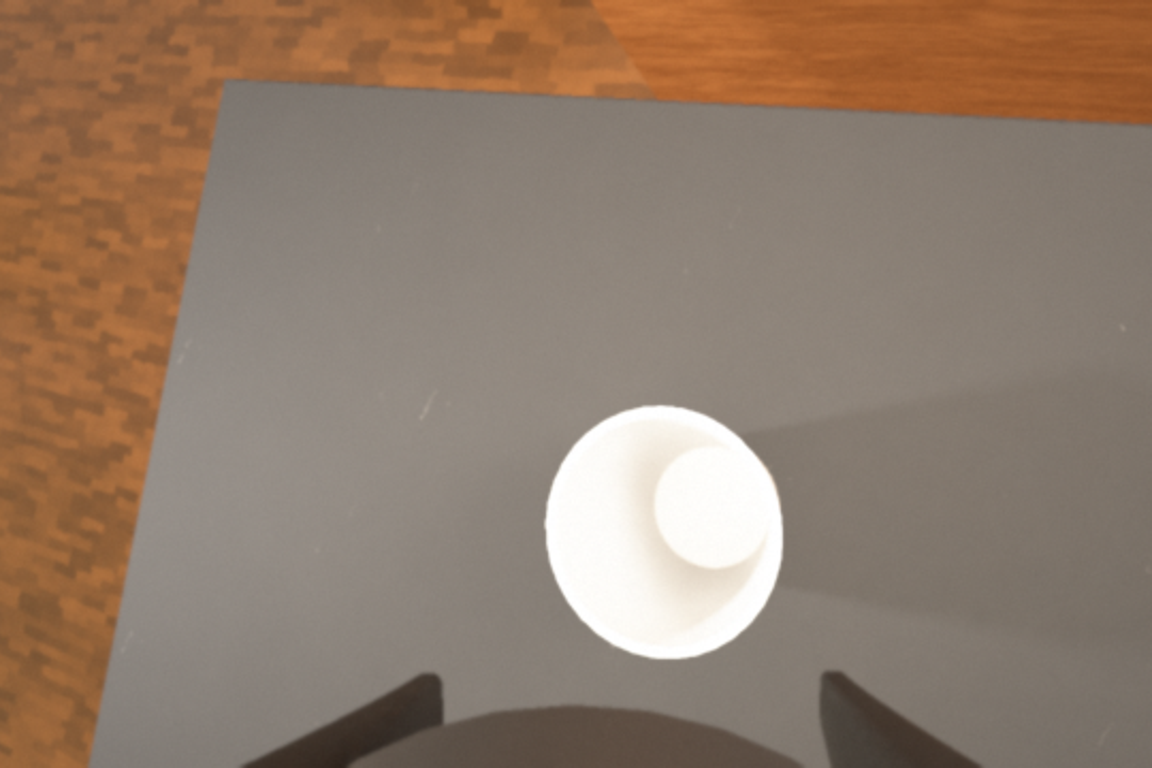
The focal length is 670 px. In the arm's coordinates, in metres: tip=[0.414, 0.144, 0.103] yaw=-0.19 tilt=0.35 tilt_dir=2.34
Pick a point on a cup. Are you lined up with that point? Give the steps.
Cup: at (664, 532)
Going straight down, the gripper lands at: (761, 560)
Offset right in the image ≈ -0.052 m
Offset up in the image ≈ 0.004 m
Image right, in the arm's axes = (cos(yaw), sin(yaw)) = (cos(-0.19), sin(-0.19)) = (0.982, -0.189)
Image up, in the arm's axes = (-sin(yaw), cos(yaw)) = (0.189, 0.982)
Move = offset right × image right + offset up × image up = -0.052 × (0.982, -0.189) + 0.004 × (0.189, 0.982) = (-0.050, 0.014) m
Goal = tip + move = (0.414, 0.144) + (-0.050, 0.014) = (0.364, 0.158) m
Length of the move = √((-0.050)² + 0.014²) = 0.052 m
Lined up (within 0.02 m)? 0.052 ≥ 0.02, so no
